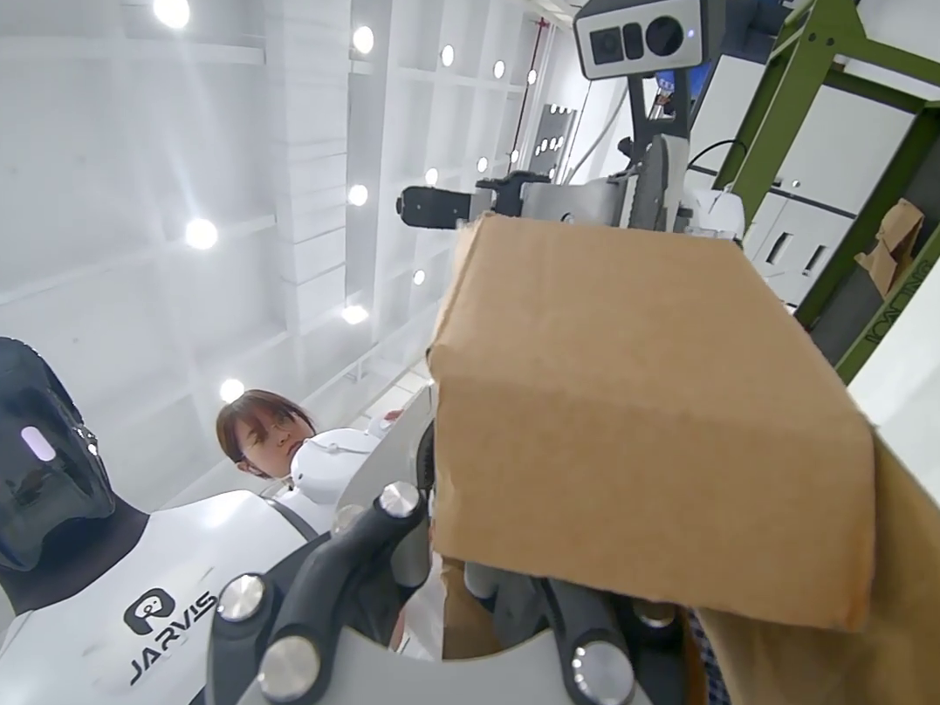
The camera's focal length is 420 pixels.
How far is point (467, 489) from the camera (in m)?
0.072
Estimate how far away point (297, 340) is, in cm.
446.5
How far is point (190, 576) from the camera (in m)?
0.322
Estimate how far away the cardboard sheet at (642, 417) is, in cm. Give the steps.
Physical size ≈ 6.9 cm
Opposite edges: (439, 392), (871, 446)
Size in pixels = √((871 − 439)² + (446 − 392)²) = 435 px
Depth = focal length × physical size / size in pixels = 420 × 6.9 / 435 = 6.7 cm
